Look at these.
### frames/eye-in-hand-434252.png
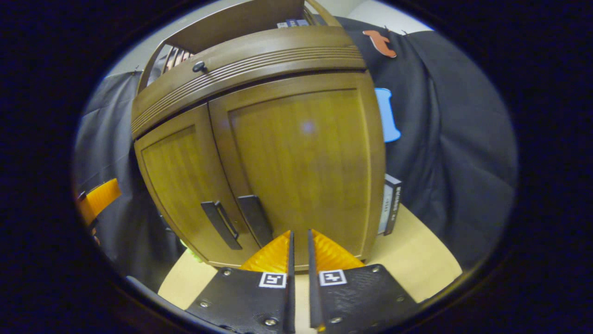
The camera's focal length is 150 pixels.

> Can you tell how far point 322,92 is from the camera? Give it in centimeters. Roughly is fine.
20 centimetres.
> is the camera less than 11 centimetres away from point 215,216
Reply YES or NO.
NO.
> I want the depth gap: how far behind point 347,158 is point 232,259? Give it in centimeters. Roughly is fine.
10 centimetres.
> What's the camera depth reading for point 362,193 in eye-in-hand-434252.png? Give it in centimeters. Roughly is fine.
27 centimetres.
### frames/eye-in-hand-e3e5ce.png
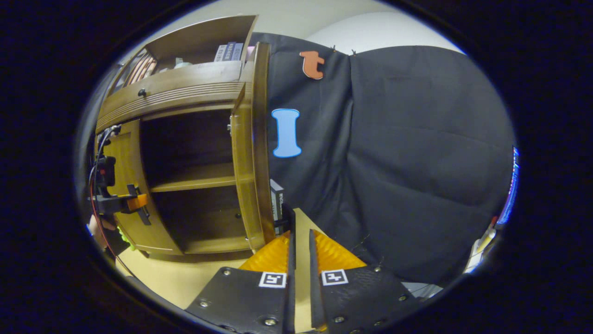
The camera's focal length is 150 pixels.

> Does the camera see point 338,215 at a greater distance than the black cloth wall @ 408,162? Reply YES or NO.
YES.
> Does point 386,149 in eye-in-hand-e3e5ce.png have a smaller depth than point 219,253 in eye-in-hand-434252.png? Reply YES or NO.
NO.
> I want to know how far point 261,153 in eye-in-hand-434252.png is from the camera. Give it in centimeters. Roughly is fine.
24 centimetres.
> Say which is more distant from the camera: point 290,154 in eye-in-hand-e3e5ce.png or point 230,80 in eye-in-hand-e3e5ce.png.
Point 290,154 in eye-in-hand-e3e5ce.png.
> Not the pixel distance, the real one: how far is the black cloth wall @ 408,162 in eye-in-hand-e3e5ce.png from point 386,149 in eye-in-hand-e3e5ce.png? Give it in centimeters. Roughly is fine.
15 centimetres.
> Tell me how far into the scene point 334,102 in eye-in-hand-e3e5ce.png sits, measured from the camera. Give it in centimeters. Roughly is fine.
83 centimetres.
